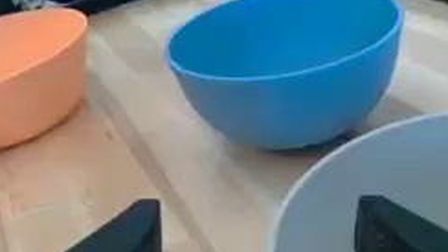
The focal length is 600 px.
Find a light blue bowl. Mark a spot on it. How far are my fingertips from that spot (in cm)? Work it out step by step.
Where the fingertips would meet: pixel (270, 223), depth ~ 10.9 cm
Light blue bowl: pixel (281, 57), depth ~ 44.6 cm
Forward = object depth - fingertip depth = 44.6 - 10.9 = 33.7 cm
Right of the fingertips ~ 4.1 cm
Down from the fingertips ~ -6.7 cm
Distance = sqrt(forward**2 + right**2 + down**2) = sqrt(33.7**2 + 4.1**2 + (-6.7)**2) = 34.6 cm
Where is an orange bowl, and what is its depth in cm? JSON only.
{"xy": [8, 94], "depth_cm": 42.6}
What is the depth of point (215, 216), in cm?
33.4
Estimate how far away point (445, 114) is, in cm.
25.9
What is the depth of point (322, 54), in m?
0.44
